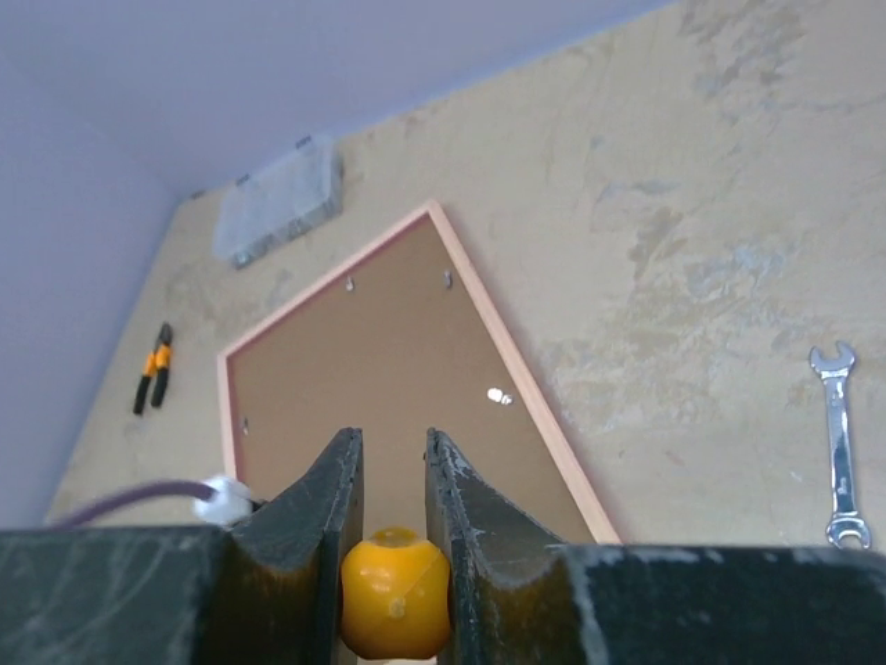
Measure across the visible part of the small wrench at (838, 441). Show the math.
True size ~ 11.2 cm
Endpoints: (832, 360), (847, 535)
Size in pixels = sqrt((847 - 832)**2 + (535 - 360)**2) = 176 px
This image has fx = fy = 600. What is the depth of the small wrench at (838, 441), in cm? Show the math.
Distance = focal length * true size / size in pixels = 600 * 11.2 / 176 = 38.2 cm
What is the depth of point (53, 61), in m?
0.88
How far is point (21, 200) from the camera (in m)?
0.88
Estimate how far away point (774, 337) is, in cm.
42.1
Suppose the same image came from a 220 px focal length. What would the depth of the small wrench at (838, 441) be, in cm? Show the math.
Distance = focal length * true size / size in pixels = 220 * 11.2 / 176 = 14.0 cm
